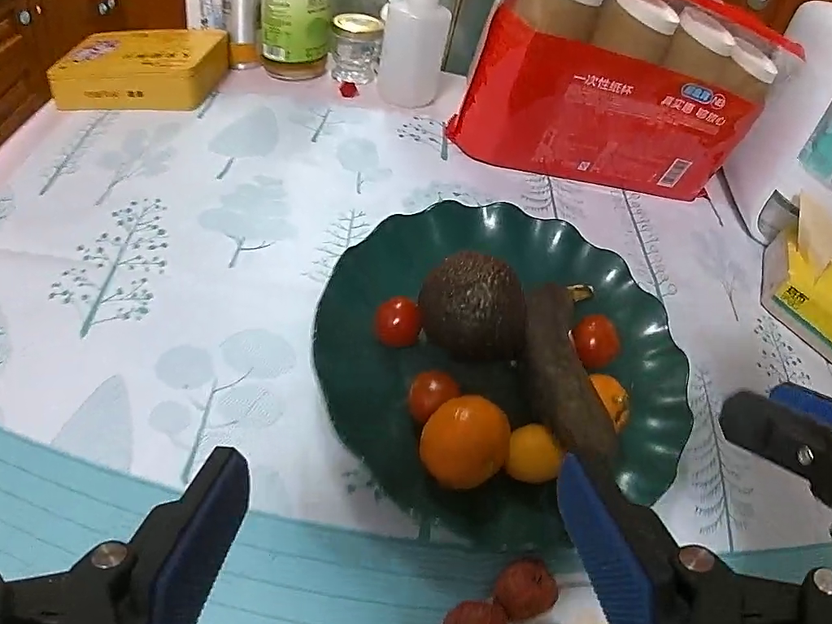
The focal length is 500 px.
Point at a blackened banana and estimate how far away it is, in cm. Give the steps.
Location: (564, 377)
Endpoints: (529, 395), (588, 375)
Span in the image = sqrt((588 - 529)^2 + (395 - 375)^2) = 62 px
Real span: about 3.2 cm
Depth = focal length * real span / span in the image = 500 * 3.2 / 62 = 25.8 cm
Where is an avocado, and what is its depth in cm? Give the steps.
Location: (472, 304)
Endpoints: (471, 251), (471, 361)
Span in the image = 361 - 251 = 110 px
Real span: about 5.9 cm
Depth = focal length * real span / span in the image = 500 * 5.9 / 110 = 26.8 cm
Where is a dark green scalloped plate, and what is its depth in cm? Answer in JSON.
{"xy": [661, 426], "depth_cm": 27.7}
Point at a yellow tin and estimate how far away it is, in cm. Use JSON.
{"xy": [141, 68], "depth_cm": 38.7}
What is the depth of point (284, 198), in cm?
36.7
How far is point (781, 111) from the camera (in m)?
0.366
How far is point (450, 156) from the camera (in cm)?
43.1
